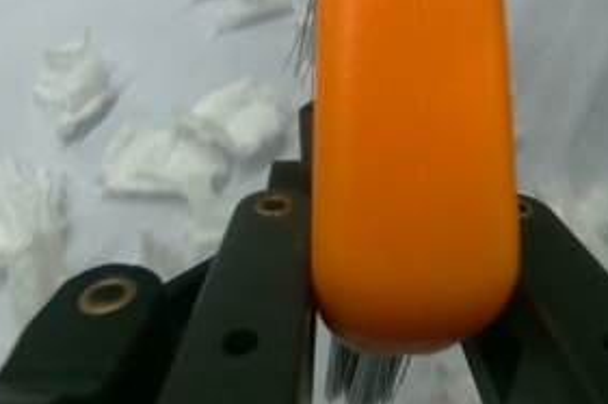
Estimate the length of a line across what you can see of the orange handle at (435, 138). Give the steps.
Real span ~ 2.8 cm
Edges: (314, 138), (511, 138)
Span in pixels = 511 - 314 = 197 px
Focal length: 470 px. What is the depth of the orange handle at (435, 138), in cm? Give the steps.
Distance = focal length * real span / span in pixels = 470 * 2.8 / 197 = 6.7 cm
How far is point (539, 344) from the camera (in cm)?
6.0
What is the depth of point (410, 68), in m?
0.065
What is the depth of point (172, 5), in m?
0.263
